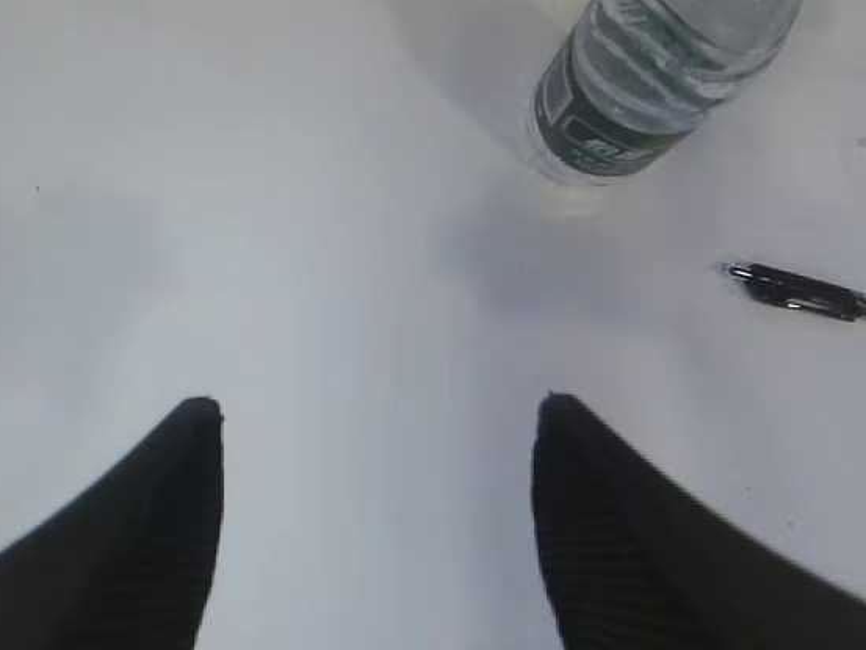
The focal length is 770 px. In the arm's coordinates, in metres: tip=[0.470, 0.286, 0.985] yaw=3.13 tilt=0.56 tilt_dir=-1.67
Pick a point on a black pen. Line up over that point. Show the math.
Black pen: at (777, 288)
Going straight down, the gripper lands at: (344, 415)
Gap right in the image ≈ 0.188 m
Gap up in the image ≈ 0.057 m
Image right, in the arm's axes = (cos(yaw), sin(yaw)) = (cos(3.13), sin(3.13)) = (-1.000, 0.012)
Image up, in the arm's axes = (-sin(yaw), cos(yaw)) = (-0.012, -1.000)
Move = gap right · image right + gap up · image up = 0.188 · (-1.000, 0.012) + 0.057 · (-0.012, -1.000) = (-0.189, -0.055) m
New position = tip + move = (0.470, 0.286) + (-0.189, -0.055) = (0.281, 0.231) m
Distance to move = √((-0.189)² + (-0.055)²) = 0.197 m
Lined up to begin with (within 0.02 m)? 0.197 ≥ 0.02, so no
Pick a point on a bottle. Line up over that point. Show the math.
Bottle: at (694, 11)
Going straight down, the gripper lands at: (344, 415)
Gap right in the image ≈ 0.095 m
Gap up in the image ≈ 0.117 m
Image right, in the arm's axes = (cos(yaw), sin(yaw)) = (cos(3.13), sin(3.13)) = (-1.000, 0.012)
Image up, in the arm's axes = (-sin(yaw), cos(yaw)) = (-0.012, -1.000)
Move = gap right · image right + gap up · image up = 0.095 · (-1.000, 0.012) + 0.117 · (-0.012, -1.000) = (-0.096, -0.116) m
New position = tip + move = (0.470, 0.286) + (-0.096, -0.116) = (0.374, 0.170) m
Distance to move = √((-0.096)² + (-0.116)²) = 0.151 m
Lined up to begin with (within 0.02 m)? 0.151 ≥ 0.02, so no
